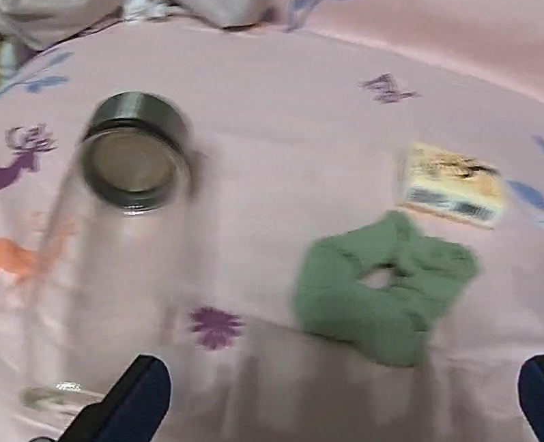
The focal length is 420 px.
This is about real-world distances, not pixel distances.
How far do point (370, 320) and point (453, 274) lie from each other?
0.174 ft

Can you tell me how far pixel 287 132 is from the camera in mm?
310

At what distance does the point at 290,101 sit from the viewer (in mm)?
340

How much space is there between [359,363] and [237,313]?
0.065m

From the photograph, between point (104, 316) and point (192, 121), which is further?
point (192, 121)

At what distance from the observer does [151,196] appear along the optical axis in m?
0.244

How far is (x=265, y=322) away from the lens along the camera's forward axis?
204 mm

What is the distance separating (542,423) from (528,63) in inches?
21.38

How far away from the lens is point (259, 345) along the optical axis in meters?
0.195

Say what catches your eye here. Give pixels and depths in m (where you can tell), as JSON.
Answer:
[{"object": "glass bottle", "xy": [103, 231]}, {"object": "small cream carton", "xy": [451, 183], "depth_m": 0.256}, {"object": "green scrunchie", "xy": [383, 286], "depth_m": 0.197}]

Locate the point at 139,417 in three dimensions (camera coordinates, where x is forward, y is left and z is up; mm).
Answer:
(92, 34, -47)

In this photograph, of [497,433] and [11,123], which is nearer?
[497,433]

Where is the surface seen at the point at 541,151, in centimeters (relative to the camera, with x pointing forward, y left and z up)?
(35.6, -26.8, 7.5)

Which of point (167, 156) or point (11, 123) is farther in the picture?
point (11, 123)

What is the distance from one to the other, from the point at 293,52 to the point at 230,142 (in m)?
0.170

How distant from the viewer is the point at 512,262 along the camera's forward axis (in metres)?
0.247

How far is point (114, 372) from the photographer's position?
0.581ft

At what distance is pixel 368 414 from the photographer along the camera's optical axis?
17.4 centimetres
